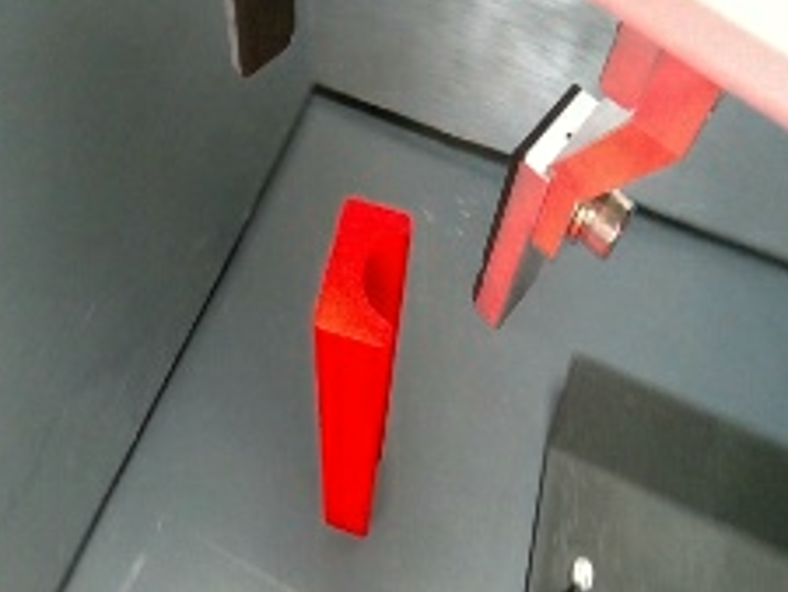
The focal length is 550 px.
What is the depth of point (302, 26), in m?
0.41
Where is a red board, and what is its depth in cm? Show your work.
Position in the image: (358, 303)
Endpoints: (317, 362), (390, 371)
Span in the image = √((390 − 317)² + (371 − 362)²) = 74 px
Real span ≈ 2.4 cm
Depth = focal length × real span / span in the image = 550 × 2.4 / 74 = 17.8 cm
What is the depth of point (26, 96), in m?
0.27
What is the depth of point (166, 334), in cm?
31.3
